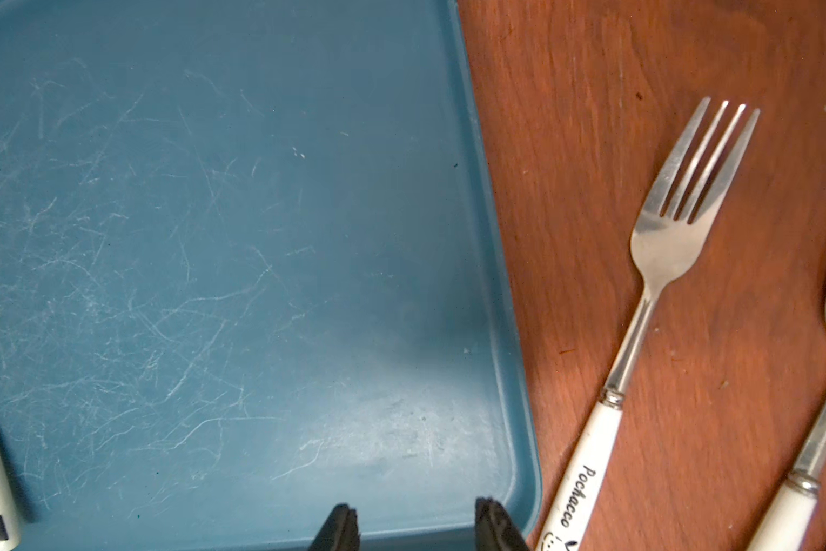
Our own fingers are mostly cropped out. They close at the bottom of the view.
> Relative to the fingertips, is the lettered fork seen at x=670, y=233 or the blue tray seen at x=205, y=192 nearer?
The lettered fork.
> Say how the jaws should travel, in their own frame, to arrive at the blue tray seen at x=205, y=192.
9.4 cm to the left, 6.4 cm up and 9.6 cm forward.
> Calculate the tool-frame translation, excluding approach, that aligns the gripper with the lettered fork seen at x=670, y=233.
8.6 cm to the right and 5.6 cm up.
